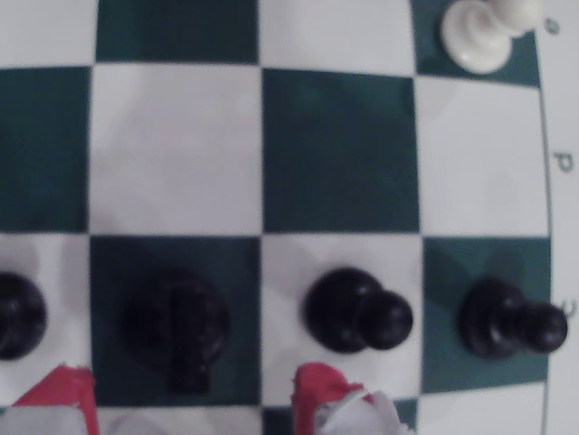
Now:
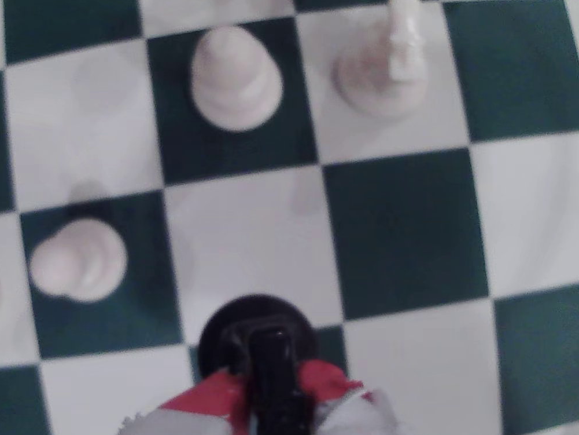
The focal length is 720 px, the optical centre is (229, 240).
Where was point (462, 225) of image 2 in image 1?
[235, 0]
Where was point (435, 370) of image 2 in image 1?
[186, 139]
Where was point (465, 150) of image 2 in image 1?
out of view
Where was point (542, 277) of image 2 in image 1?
[321, 65]
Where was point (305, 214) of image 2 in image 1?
out of view
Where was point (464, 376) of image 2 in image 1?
[219, 151]
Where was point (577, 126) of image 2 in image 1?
out of view
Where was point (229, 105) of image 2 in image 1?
out of view
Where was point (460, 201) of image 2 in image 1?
out of view
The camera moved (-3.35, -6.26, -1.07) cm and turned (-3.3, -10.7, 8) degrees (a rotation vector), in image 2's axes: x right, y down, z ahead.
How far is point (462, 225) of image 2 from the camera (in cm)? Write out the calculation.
In image 1: (235, 0)
Lens distortion: too large to triangulate
Depth ≈ 16.3 cm
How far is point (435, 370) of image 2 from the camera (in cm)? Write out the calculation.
In image 1: (186, 139)
Lens distortion: too large to triangulate
Depth ≈ 16.3 cm
